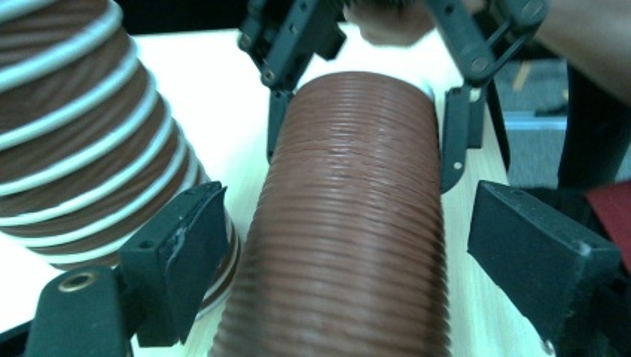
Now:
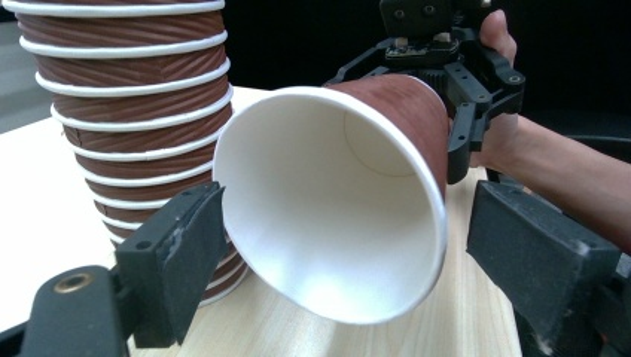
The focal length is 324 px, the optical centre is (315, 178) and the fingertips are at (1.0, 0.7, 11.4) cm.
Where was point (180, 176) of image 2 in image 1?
[120, 215]
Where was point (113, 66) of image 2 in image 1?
out of view
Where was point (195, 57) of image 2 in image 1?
[70, 73]
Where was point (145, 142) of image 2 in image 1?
[55, 194]
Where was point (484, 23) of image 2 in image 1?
out of view
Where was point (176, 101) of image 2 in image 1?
[75, 133]
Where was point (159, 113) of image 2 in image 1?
[58, 155]
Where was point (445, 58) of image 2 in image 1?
out of view
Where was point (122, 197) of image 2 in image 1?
[63, 251]
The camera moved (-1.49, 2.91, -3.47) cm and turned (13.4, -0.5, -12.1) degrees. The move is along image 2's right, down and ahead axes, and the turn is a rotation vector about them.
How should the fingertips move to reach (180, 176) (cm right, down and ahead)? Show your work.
In image 1: (120, 215)
Lens distortion: small
Corrected for the turn = (120, 215) rotated by (-13.4, 0.5, 12.1) degrees = (104, 250)
Shift in x = 104 - 180 = -76 px
Pixels from centre = 104 - 315 = -211 px
Depth = (focal length * move right - pixels from centre * move ahead) / shift = (324 * (-1.49) - (-211) * (-3.47)) / (-76) = (-482.76 - 732.17) / (-76) = -1214.93 / (-76) = 16.0 cm
Right of the camera = (x - centre x) * depth / focal length = (180 - 315) * 16.0 / 324 = -6.7 cm
Down from the camera = (y - centre y) * depth / focal length = (176 - 178) * 16.0 / 324 = -0.1 cm
From the fingertips = (right, down, depth) - fingertips = (-6.7, -0.1, 16.0) - (1.0, 0.7, 11.4) = (-7.7, -0.8, 4.6) cm
If I closed now, would that point be between the fingertips? no
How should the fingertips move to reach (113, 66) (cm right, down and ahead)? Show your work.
In image 1: out of view, so can't triangulate
Depth by eye: about 12.9 cm
Right of the camera = (x - centre x) * depth / focal length = (113 - 315) * 12.9 / 324 = -8.0 cm
Down from the camera = (y - centre y) * depth / focal length = (66 - 178) * 12.9 / 324 = -4.5 cm
From the fingertips = (right, down, depth) - fingertips = (-8.0, -4.5, 12.9) - (1.0, 0.7, 11.4) = (-9.0, -5.2, 1.5) cm
If I closed now, would that point be between the fingertips? no
